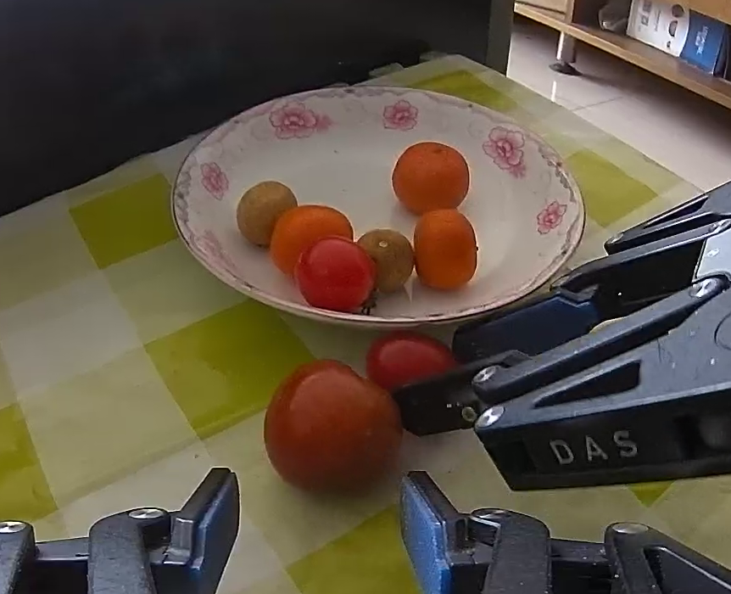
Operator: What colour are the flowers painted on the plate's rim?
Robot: Pink
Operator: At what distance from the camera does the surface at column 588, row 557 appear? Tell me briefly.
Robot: Around 97 mm.
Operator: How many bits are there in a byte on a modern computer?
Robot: Eight bits
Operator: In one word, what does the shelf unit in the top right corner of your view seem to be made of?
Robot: Wood
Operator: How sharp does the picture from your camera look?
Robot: Slightly soft and grainy
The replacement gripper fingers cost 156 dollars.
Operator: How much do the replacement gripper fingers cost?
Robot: The replacement gripper fingers cost 156 dollars.
